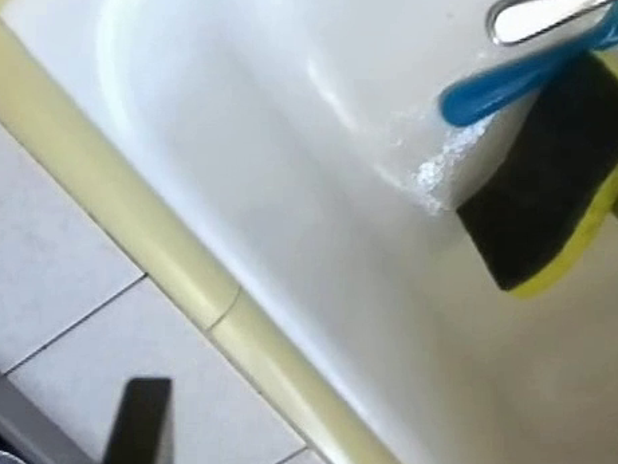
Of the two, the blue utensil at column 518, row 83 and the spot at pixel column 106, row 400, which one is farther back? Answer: The more distant is the blue utensil at column 518, row 83.
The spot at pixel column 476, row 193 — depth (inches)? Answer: 22.1 in from the camera.
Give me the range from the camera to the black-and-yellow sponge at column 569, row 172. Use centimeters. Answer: It's roughly 51.2 cm from the lens.
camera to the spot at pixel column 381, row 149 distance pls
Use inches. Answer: Looks like 21.7 in.
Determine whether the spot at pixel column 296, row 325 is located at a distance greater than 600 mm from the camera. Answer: nope
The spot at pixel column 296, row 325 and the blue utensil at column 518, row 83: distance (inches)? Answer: Best guess: 7.9 in.
